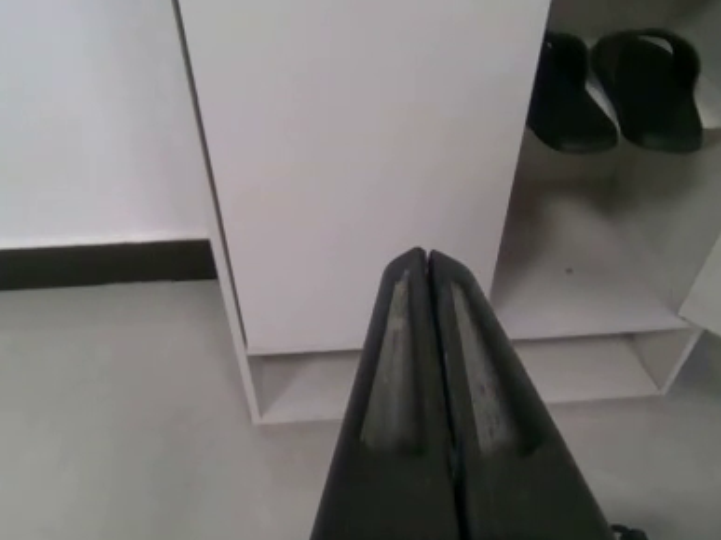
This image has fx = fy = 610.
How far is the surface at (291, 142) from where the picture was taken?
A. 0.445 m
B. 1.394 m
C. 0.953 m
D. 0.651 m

A

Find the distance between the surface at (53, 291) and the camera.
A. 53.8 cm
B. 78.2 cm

B

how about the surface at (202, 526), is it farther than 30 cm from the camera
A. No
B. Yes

B

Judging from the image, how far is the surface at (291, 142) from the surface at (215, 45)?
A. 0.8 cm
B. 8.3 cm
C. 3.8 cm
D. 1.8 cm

B

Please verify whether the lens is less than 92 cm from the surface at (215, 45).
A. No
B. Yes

B

